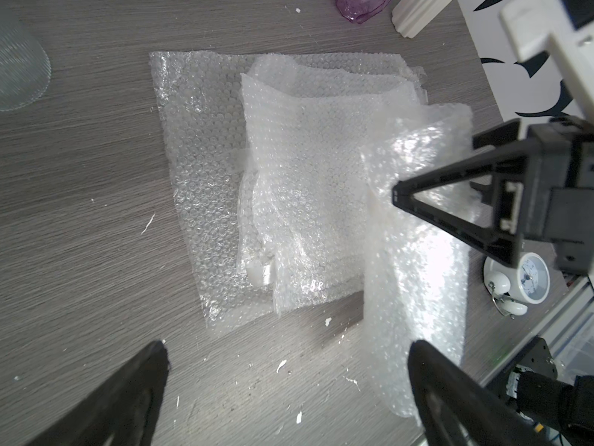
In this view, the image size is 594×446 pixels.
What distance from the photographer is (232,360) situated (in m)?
0.28

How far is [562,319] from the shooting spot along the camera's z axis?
0.52 m

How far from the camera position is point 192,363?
26.6cm

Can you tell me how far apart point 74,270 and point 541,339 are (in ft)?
2.32

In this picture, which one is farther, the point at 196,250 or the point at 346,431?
the point at 346,431

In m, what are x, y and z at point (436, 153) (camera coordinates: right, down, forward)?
(0.107, -0.050, 0.200)

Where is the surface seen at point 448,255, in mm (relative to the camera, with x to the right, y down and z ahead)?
(122, 24, 213)

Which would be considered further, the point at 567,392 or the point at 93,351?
the point at 567,392

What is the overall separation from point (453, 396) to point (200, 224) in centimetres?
26.3

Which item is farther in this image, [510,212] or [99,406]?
[510,212]

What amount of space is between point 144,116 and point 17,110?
0.366ft

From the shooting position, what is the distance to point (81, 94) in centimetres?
25.2

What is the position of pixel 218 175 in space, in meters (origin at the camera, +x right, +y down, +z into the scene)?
(-0.095, -0.054, 0.296)

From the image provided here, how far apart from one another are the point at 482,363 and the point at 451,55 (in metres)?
0.53

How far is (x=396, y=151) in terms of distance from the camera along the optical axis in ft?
0.67

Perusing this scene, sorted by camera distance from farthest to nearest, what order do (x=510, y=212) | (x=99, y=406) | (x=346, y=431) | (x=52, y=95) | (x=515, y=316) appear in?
1. (x=515, y=316)
2. (x=346, y=431)
3. (x=52, y=95)
4. (x=510, y=212)
5. (x=99, y=406)

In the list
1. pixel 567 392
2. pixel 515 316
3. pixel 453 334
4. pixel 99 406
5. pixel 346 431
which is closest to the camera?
pixel 99 406

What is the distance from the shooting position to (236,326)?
28.7 centimetres

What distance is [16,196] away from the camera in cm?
22.2

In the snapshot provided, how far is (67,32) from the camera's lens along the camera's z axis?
254 millimetres

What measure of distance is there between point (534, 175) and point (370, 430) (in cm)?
33.8

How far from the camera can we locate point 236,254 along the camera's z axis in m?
0.29

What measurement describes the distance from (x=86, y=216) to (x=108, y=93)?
13.0cm
